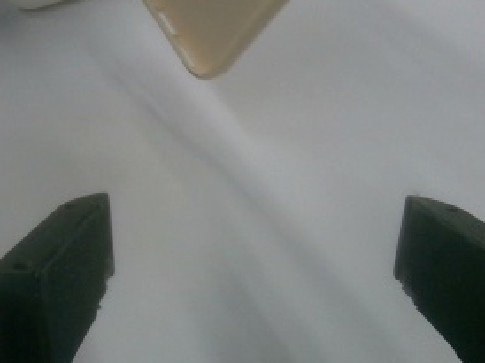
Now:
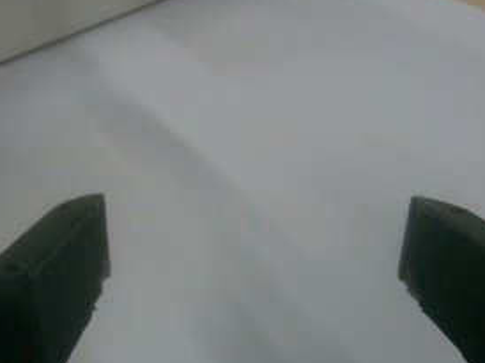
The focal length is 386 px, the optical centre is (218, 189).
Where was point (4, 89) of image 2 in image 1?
[40, 40]
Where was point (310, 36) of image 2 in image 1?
[374, 21]
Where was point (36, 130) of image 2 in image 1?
[73, 91]
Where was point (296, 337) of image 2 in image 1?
[339, 358]
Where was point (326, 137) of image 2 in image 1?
[385, 140]
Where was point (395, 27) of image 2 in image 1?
[468, 23]
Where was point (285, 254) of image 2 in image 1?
[333, 265]
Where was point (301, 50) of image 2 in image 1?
[364, 36]
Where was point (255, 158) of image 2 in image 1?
[307, 154]
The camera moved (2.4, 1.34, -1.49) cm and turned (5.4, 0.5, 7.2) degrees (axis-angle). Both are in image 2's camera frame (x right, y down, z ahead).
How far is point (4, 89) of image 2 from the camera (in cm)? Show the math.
In image 1: (40, 40)
Lens distortion: small
Corrected for the turn = (40, 40) rotated by (-5.4, -0.5, -7.2) degrees = (26, 103)
Disparity in x = 26 − 4 = 22 px
Pixels from centre = 26 − 218 = -192 px
Depth = (focal length × move right − pixels from centre × move ahead) / disparity = (386 × 2.4 − (-192) × (-1.49)) / 22 = (926.4 − 286.08) / 22 = 640.32 / 22 = 29.1 cm
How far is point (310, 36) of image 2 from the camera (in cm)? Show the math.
In image 1: (374, 21)
Lens distortion: small
Corrected for the turn = (374, 21) rotated by (-5.4, -0.5, -7.2) degrees = (345, 46)
Disparity in x = 345 − 310 = 35 px
Pixels from centre = 345 − 218 = 127 px
Depth = (focal length × move right − pixels from centre × move ahead) / disparity = (386 × 2.4 − 127 × (-1.49)) / 35 = (926.4 − (-189.23)) / 35 = 1115.63 / 35 = 31.9 cm
